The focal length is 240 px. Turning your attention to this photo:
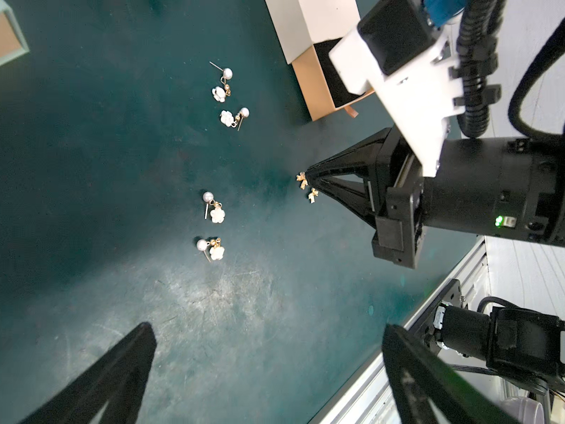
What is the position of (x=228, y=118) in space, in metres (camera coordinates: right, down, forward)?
(-0.045, -0.072, 0.190)

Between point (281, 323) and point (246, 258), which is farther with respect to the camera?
point (281, 323)

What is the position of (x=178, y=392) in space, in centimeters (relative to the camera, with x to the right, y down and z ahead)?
(-7.3, 11.8, 16.5)

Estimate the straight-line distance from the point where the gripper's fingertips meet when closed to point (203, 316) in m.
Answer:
0.100

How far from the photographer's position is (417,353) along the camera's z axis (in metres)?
0.080

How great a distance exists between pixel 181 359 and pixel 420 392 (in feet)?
0.489

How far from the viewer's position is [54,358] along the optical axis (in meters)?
0.125

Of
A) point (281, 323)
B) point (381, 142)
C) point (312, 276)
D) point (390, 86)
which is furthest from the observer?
point (312, 276)

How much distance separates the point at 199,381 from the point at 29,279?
0.404 feet

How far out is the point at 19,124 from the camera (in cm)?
11.7

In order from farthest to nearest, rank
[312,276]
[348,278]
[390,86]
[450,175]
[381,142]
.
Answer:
[348,278]
[312,276]
[381,142]
[450,175]
[390,86]

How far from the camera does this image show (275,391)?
216mm

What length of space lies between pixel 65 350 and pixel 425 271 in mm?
449

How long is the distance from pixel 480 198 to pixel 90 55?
9.84 inches

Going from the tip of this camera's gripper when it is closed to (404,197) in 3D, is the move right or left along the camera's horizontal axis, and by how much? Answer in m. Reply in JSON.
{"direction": "right", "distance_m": 0.078}

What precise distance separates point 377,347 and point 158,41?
37.9 cm

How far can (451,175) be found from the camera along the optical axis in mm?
156

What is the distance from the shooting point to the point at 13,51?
0.115 m

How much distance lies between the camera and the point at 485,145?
0.152m

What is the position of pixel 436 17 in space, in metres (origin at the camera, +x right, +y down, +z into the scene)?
(0.069, -0.082, 0.108)

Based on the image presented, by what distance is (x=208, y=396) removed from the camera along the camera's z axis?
0.178m

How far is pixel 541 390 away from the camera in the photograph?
317mm

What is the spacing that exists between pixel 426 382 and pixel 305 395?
8.05 inches

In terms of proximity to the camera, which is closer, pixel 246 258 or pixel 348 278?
pixel 246 258

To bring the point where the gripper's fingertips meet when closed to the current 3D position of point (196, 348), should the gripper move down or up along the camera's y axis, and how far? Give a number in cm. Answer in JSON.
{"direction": "down", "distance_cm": 4.6}

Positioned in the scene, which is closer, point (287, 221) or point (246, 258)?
point (246, 258)

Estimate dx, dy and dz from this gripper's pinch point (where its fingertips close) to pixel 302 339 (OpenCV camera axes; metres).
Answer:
(0.023, 0.068, 0.140)
